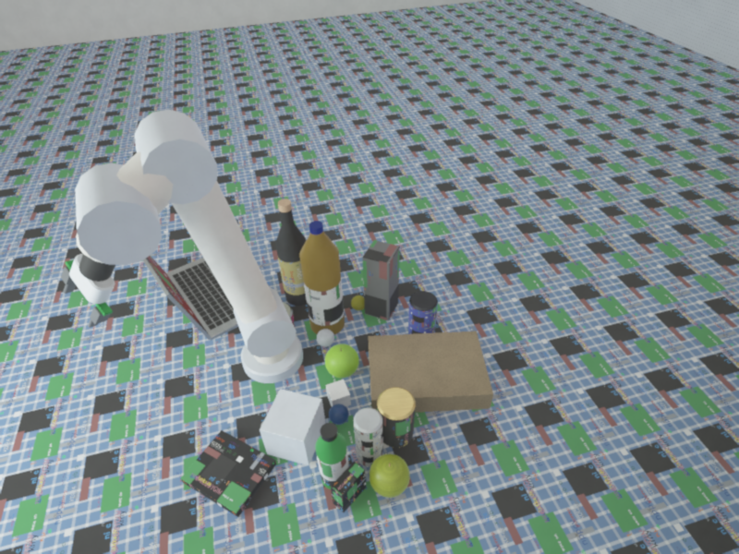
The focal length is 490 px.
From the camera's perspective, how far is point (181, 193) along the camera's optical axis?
769 mm

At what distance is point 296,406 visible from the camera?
0.976 metres

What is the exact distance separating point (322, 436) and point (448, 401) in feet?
1.035

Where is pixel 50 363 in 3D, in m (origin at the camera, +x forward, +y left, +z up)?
(1.191, 0.769, -0.208)

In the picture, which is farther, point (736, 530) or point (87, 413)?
point (87, 413)

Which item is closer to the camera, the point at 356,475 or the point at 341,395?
the point at 356,475

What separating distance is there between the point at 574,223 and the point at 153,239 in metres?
1.274

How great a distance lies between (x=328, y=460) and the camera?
0.868 metres

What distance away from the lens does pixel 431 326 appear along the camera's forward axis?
46.18 inches

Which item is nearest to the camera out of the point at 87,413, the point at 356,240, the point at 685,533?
the point at 685,533

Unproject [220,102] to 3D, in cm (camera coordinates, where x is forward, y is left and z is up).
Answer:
(233.0, 70.3, 82.0)

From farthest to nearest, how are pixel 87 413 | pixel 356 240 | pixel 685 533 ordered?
pixel 356 240 > pixel 87 413 > pixel 685 533

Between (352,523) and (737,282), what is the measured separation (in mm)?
1203

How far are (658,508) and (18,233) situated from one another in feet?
6.170

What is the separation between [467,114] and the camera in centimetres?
217.4

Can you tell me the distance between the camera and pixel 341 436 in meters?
0.885

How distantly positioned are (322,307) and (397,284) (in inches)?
8.29

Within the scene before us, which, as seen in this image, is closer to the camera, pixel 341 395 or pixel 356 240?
pixel 341 395

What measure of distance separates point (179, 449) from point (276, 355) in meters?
0.272

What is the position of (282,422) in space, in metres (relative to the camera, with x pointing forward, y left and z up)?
(0.951, 0.168, -0.280)

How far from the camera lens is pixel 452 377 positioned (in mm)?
1066

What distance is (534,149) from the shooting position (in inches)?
75.71

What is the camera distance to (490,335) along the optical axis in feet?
4.012
